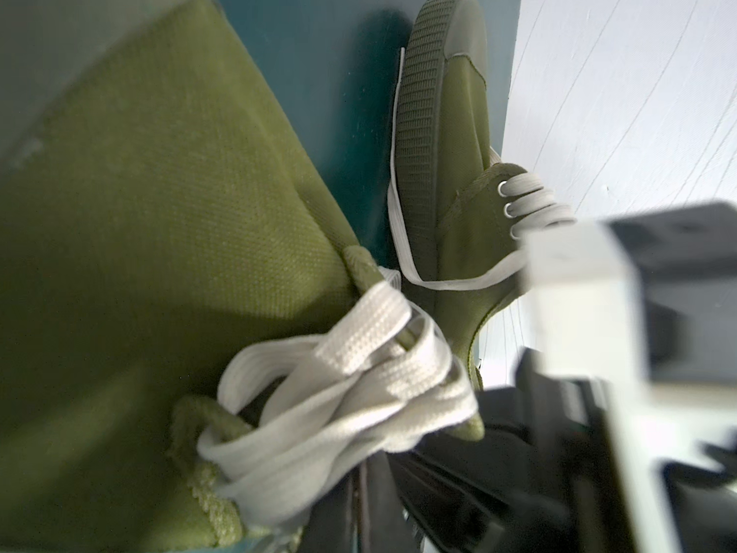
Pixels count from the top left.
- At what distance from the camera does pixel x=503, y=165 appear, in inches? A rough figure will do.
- Maybe 8 in.
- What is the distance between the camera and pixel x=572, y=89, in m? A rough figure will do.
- I'd say 0.52 m.
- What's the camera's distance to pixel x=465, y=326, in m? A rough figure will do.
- Roughly 0.21 m from the viewpoint.
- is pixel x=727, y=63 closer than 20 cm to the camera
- no
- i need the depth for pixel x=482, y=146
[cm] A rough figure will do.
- 20 cm or so.
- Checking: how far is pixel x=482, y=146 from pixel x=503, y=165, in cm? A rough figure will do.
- Around 2 cm.
